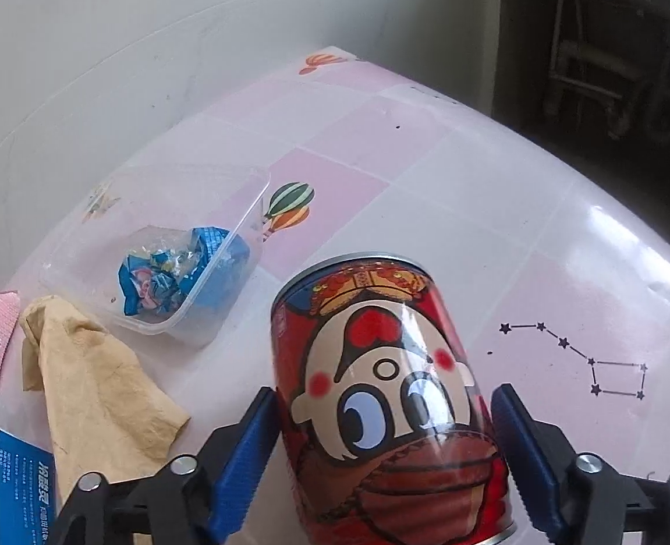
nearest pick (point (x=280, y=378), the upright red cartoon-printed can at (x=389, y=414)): The upright red cartoon-printed can at (x=389, y=414).
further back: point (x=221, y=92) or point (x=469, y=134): Point (x=221, y=92).
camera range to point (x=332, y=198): 8.9 in.
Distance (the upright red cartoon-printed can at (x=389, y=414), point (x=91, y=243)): 12.3 in.
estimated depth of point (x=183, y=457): 2.9 in.
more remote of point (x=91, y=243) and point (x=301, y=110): Point (x=301, y=110).
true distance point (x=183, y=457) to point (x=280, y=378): 1.5 in.
